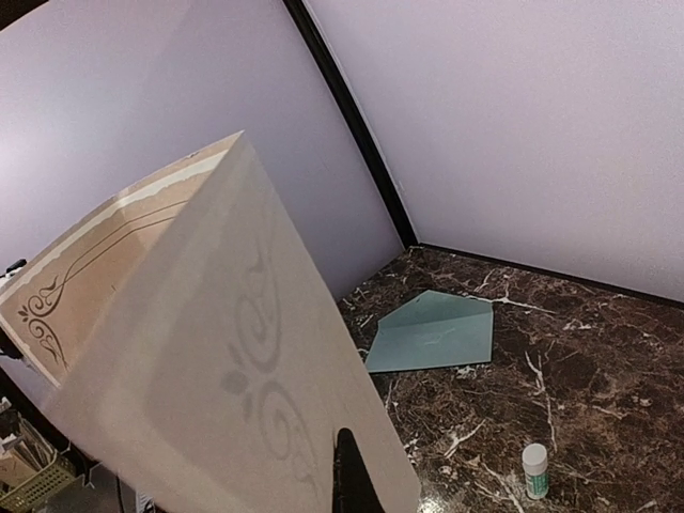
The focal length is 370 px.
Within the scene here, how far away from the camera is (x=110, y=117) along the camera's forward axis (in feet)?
1.959

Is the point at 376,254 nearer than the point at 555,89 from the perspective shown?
No

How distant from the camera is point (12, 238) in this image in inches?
20.95

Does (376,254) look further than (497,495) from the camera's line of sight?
Yes

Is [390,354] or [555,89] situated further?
[390,354]

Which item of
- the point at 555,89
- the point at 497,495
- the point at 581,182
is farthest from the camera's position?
the point at 581,182

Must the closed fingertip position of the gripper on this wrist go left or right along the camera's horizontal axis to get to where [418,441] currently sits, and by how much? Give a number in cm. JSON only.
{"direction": "right", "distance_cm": 11.3}

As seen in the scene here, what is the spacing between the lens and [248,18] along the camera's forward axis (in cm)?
69.1

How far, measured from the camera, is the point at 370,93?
75.5 centimetres

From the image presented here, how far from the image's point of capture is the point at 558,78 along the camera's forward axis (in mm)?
392

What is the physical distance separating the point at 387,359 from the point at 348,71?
0.623 metres

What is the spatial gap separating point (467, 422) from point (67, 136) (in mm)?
836

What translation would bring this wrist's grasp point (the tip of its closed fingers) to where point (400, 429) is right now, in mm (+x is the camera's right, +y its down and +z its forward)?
(94, 185, 369)

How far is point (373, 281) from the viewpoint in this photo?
0.851 m

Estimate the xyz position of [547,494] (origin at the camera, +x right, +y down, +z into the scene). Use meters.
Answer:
(0.226, 0.248, 0.282)

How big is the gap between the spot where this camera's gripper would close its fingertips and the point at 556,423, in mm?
396

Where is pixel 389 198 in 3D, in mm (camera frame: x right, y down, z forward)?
(145, -149, 912)

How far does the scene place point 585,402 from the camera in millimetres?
347

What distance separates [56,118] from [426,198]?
2.680 ft

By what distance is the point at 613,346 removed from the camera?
382 millimetres

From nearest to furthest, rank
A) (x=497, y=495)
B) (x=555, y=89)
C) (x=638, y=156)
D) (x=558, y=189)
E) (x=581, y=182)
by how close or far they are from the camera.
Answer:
(x=497, y=495) < (x=638, y=156) < (x=555, y=89) < (x=581, y=182) < (x=558, y=189)

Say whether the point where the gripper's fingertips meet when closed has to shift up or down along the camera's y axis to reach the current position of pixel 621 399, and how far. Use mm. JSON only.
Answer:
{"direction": "down", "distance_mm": 116}

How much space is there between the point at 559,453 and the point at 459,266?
0.464 m

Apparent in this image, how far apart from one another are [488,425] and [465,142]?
0.476 meters

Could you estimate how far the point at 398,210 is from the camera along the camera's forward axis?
0.922 m

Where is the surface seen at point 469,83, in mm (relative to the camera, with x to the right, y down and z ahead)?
(226, -285, 528)

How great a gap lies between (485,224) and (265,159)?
1.578 feet
